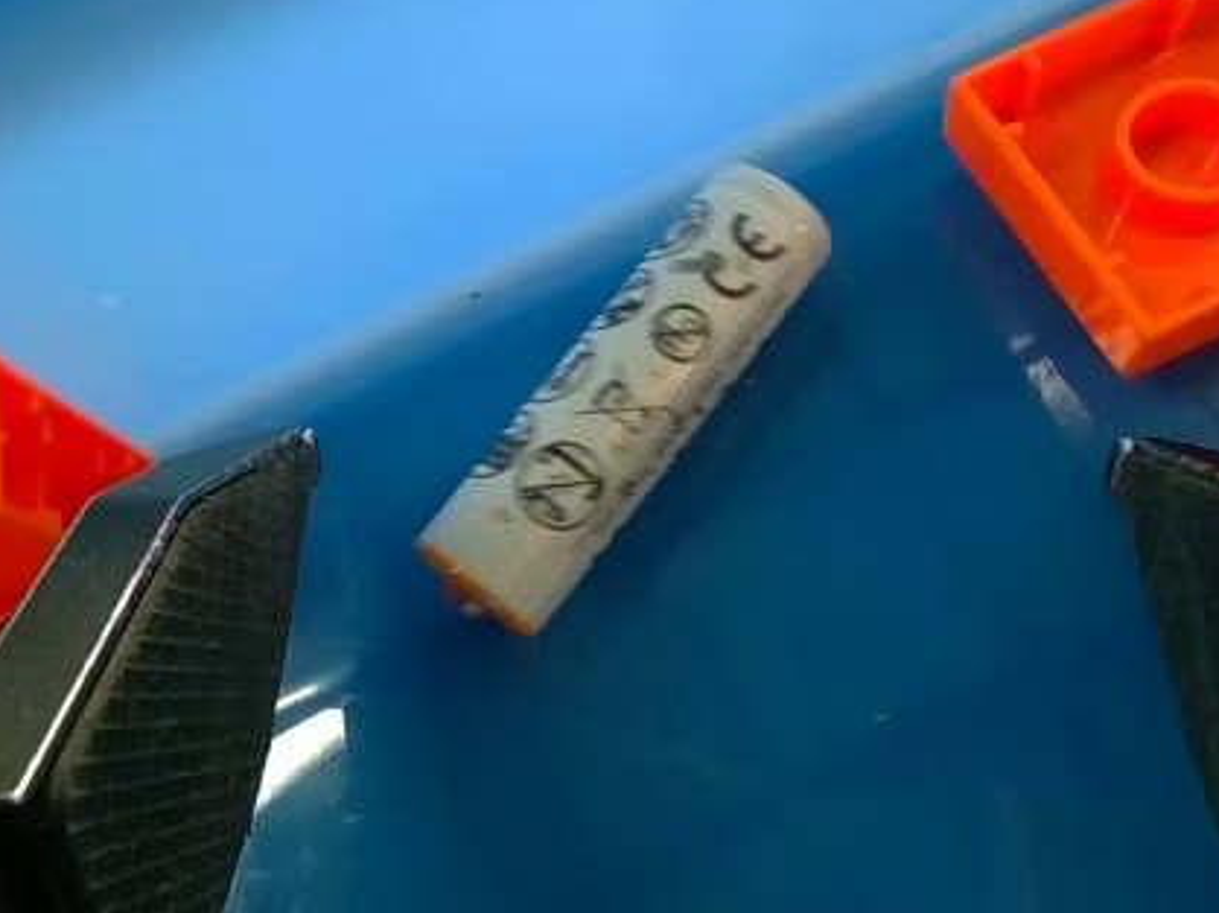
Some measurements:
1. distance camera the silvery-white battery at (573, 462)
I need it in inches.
4.3in
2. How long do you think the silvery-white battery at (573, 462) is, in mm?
52mm
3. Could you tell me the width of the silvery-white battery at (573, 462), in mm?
14mm
